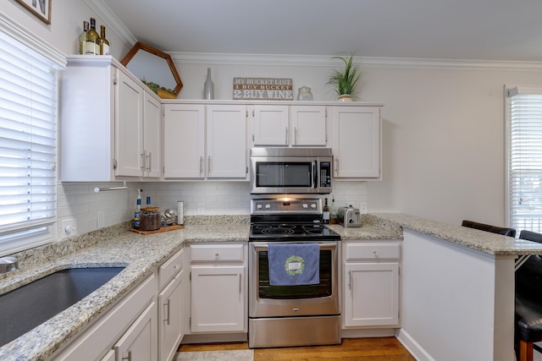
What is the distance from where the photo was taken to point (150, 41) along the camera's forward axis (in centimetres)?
235

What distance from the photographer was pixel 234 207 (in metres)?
2.61

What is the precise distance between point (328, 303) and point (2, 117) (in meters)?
2.40

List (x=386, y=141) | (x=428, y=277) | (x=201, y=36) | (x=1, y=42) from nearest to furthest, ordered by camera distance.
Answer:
(x=1, y=42) → (x=428, y=277) → (x=201, y=36) → (x=386, y=141)

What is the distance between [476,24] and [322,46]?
132 centimetres

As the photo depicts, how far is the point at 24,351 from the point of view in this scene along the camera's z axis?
65 cm

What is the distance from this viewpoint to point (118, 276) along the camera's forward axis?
44.9 inches

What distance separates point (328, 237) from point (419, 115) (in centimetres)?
187

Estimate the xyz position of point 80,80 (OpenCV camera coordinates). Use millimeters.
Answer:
(-1178, -616, 1472)

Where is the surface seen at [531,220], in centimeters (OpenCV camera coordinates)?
(300, 46, 275)

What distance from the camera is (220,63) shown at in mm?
2613

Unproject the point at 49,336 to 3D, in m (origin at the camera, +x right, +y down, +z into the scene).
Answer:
(-0.66, 0.46, 0.71)

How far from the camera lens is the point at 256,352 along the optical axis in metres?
1.95

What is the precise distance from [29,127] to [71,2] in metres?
0.94

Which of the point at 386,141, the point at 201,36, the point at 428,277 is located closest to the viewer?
the point at 428,277

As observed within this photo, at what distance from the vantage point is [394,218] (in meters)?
2.33

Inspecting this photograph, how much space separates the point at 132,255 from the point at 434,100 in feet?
10.9

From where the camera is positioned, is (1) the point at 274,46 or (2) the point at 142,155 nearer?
(2) the point at 142,155

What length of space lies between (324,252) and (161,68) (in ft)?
7.91

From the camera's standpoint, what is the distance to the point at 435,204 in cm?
274

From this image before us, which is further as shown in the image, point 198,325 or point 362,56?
point 362,56

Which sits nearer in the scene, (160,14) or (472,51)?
(160,14)

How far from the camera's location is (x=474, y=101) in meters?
2.76
